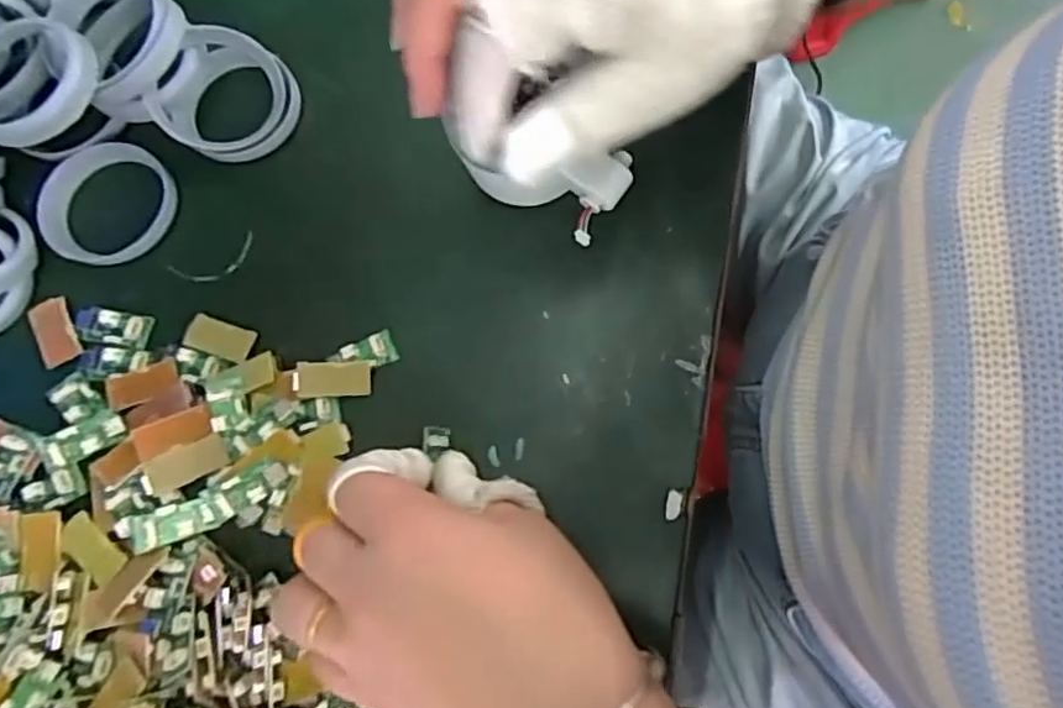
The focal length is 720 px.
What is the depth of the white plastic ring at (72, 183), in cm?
34.4
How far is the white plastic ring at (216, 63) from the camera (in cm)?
34.7
